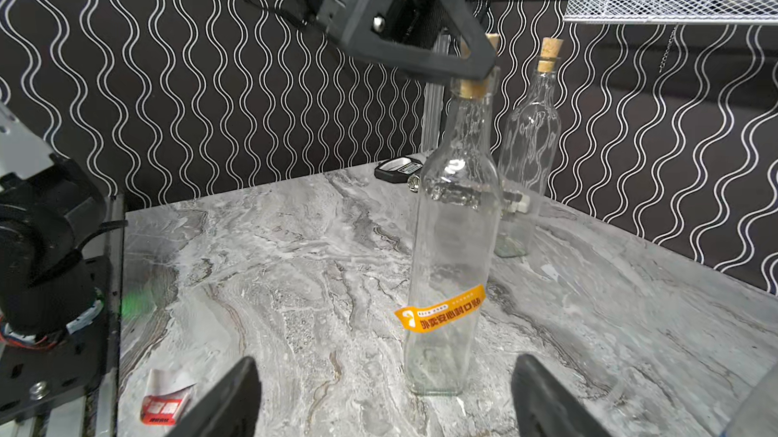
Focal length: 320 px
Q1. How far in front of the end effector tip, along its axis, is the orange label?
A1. 10.5cm

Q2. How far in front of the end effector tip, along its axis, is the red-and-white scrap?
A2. 10.4cm

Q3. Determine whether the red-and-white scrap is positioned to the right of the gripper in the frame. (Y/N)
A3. N

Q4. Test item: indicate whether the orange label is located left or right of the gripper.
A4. Right

